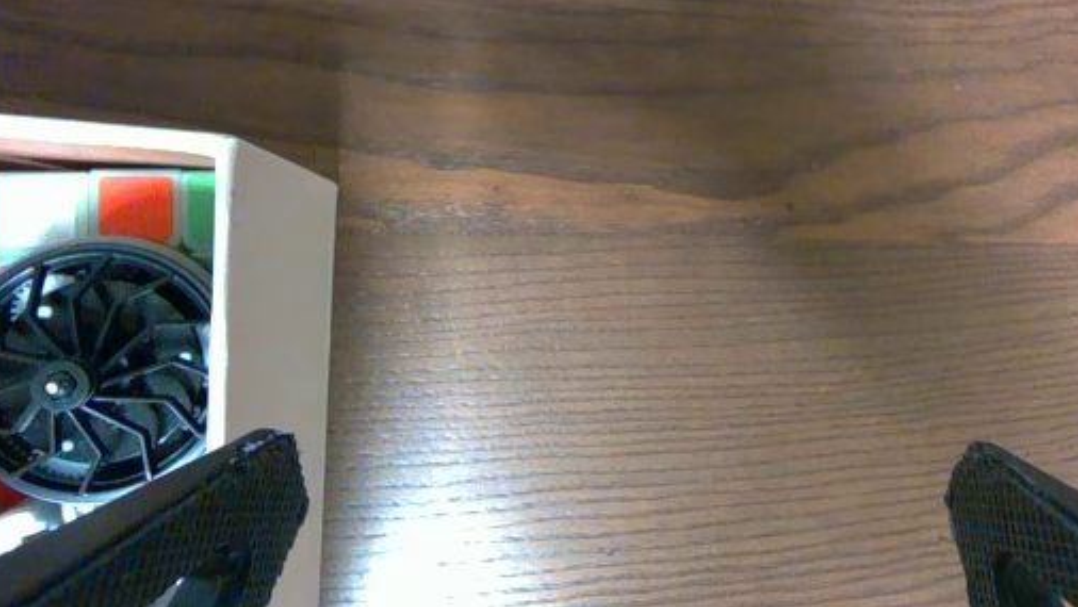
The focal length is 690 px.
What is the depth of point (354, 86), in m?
0.22
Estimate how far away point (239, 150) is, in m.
0.12
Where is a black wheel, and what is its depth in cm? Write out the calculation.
Position in the image: (77, 356)
Endpoints: (72, 501), (79, 242)
Apparent span = sqrt((79 - 72)^2 + (501 - 242)^2) = 259 px
True span: about 4.9 cm
Depth = focal length * true span / apparent span = 690 * 4.9 / 259 = 13.1 cm
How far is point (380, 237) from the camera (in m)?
0.22
